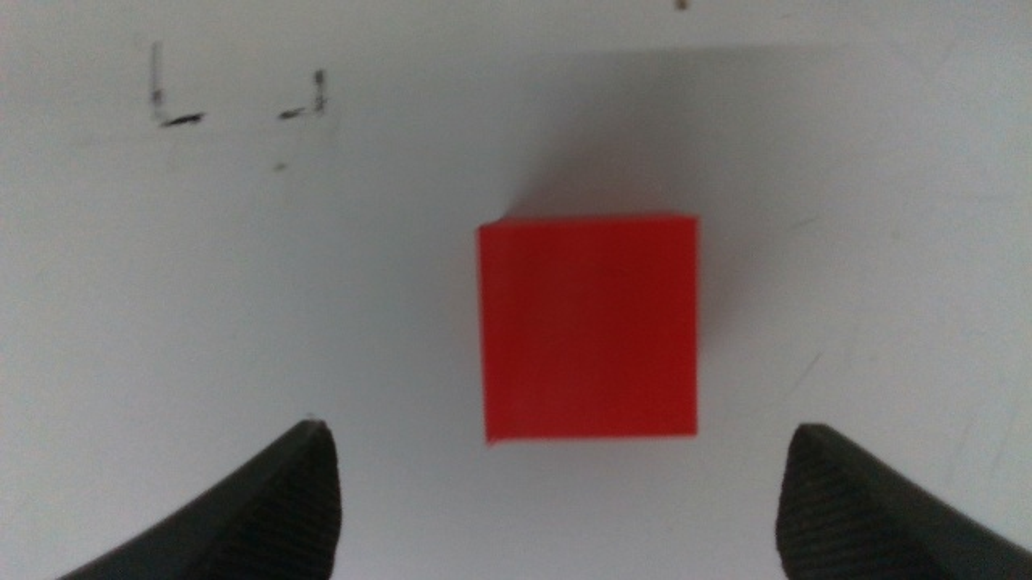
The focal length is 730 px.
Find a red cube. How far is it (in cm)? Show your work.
Position in the image: (592, 329)
Edges: (587, 216), (595, 439)
Apparent size = sqrt((595 - 587)**2 + (439 - 216)**2) = 223 px
True size ~ 5.2 cm
Depth = focal length * true size / apparent size = 730 * 5.2 / 223 = 17.0 cm
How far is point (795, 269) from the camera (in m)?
0.21
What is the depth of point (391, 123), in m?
0.21
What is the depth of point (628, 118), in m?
0.21
